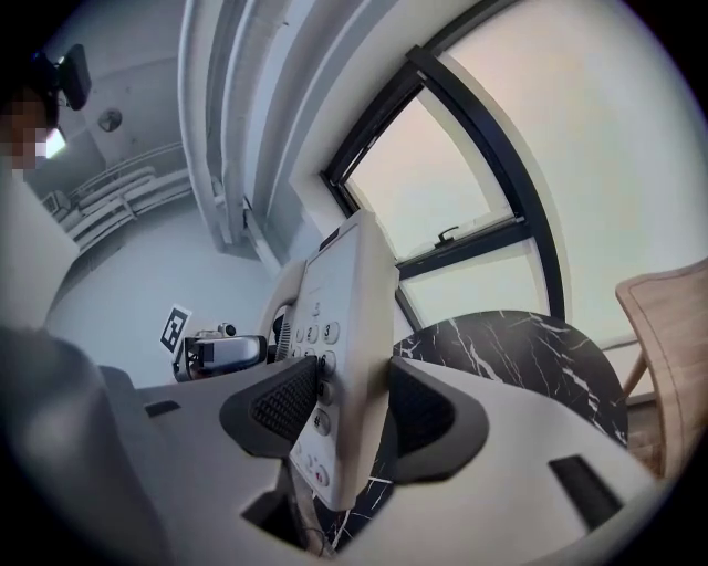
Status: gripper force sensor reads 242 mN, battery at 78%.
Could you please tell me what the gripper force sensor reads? The gripper force sensor reads 242 mN.
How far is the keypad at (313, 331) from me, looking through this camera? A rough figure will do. 113 mm
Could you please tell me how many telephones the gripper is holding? One telephone.
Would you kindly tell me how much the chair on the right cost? I'm sorry, but the photo can't tell me what the chair cost.
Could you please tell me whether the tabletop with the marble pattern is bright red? No, the tabletop is black with white veins.
